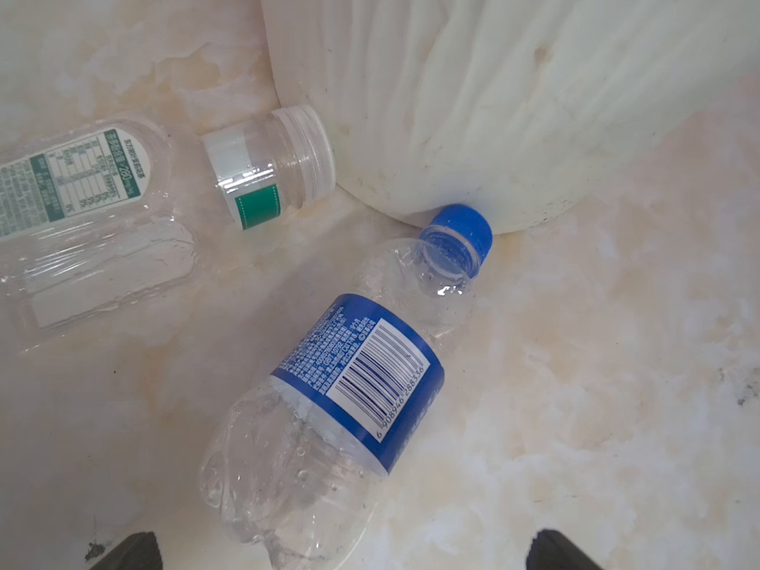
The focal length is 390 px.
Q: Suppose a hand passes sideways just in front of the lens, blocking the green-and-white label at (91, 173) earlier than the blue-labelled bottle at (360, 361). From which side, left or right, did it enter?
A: Left.
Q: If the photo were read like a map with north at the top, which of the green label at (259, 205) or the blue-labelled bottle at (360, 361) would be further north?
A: The green label.
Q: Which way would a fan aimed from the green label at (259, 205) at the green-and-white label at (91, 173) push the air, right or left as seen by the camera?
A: Left.
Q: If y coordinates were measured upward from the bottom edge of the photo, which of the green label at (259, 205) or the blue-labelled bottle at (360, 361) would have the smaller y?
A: The blue-labelled bottle.
